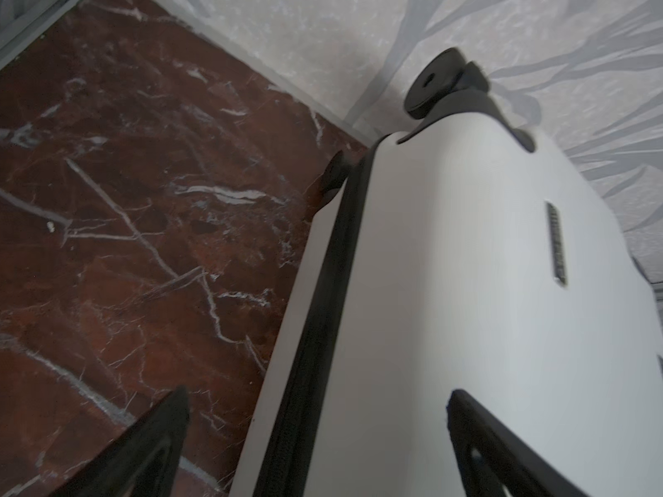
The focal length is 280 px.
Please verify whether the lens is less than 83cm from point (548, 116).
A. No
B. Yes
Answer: B
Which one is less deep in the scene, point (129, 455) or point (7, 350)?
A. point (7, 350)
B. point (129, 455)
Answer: B
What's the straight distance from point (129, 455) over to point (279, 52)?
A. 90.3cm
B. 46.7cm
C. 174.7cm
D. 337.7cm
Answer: B
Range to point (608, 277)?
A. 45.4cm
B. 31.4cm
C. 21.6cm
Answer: C
